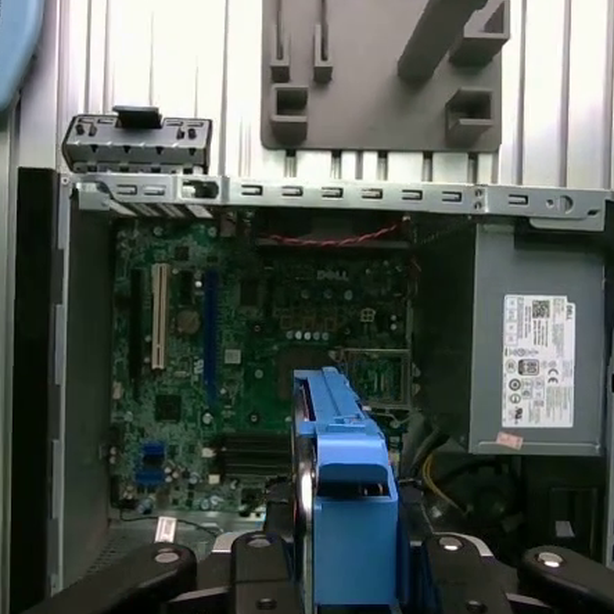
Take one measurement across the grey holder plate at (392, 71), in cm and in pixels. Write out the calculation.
True size: about 19.9 cm
Edges: (264, 59), (498, 59)
Apparent size = 498 - 264 = 234 px
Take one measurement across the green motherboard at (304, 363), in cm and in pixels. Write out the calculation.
True size: about 24.4 cm
Edges: (112, 363), (412, 363)
Apparent size = 412 - 112 = 300 px
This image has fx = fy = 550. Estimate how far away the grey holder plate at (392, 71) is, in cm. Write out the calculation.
Depth = focal length * true size / apparent size = 550 * 19.9 / 234 = 46.8 cm
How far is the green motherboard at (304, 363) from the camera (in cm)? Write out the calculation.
Depth = focal length * true size / apparent size = 550 * 24.4 / 300 = 44.7 cm
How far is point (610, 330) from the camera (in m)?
0.32
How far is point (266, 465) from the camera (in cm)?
45.2
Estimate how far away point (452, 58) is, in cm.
46.1
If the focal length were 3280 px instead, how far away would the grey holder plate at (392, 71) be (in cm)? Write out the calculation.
Depth = focal length * true size / apparent size = 3280 * 19.9 / 234 = 278.9 cm
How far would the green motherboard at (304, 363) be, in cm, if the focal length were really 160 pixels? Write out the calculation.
Depth = focal length * true size / apparent size = 160 * 24.4 / 300 = 13.0 cm
